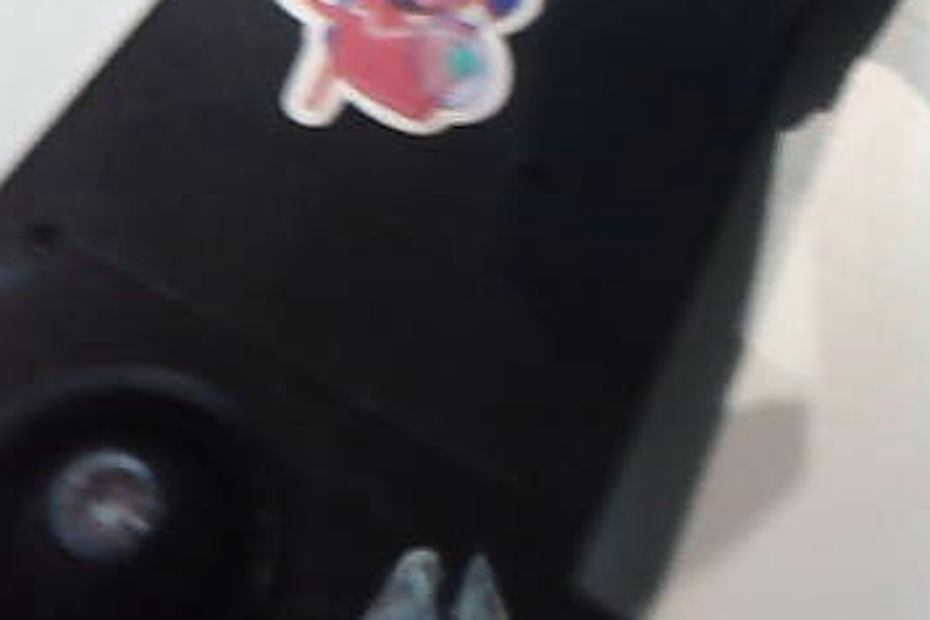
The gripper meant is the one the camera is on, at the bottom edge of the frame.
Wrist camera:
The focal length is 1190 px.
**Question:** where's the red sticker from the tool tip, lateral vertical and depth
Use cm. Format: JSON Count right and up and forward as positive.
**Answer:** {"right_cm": -1.2, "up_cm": 1.6, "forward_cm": 8.6}

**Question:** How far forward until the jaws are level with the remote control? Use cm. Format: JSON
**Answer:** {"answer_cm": 7.0}

